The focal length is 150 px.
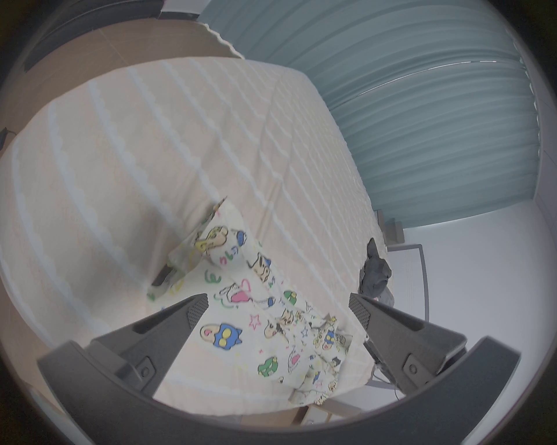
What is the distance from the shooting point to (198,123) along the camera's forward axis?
0.700 ft

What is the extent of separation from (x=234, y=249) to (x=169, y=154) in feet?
0.541

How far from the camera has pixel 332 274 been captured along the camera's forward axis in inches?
18.14

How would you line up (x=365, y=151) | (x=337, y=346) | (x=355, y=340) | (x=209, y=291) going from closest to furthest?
1. (x=209, y=291)
2. (x=337, y=346)
3. (x=355, y=340)
4. (x=365, y=151)

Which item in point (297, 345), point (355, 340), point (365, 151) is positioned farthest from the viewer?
point (365, 151)

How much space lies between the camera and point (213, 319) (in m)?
0.159

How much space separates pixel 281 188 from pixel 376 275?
0.711 meters

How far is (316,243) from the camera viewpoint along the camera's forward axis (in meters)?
0.413

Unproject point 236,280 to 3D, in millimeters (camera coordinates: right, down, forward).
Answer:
(-52, 73, 179)

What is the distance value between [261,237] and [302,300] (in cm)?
18.0

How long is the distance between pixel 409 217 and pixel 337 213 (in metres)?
1.739

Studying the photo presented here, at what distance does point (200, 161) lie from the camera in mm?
210

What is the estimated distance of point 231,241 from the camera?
0.184 metres

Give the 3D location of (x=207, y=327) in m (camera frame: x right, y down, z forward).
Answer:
(-0.088, 0.131, 0.153)

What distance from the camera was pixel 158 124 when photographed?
0.164 m

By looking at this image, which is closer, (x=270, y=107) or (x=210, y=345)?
(x=210, y=345)

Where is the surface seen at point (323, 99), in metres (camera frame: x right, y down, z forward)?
(0.390, -1.046, 1.031)

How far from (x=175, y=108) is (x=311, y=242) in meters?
0.414

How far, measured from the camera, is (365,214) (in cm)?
99.6

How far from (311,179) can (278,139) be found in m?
0.166

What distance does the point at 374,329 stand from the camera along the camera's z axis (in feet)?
0.201

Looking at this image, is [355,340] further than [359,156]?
No
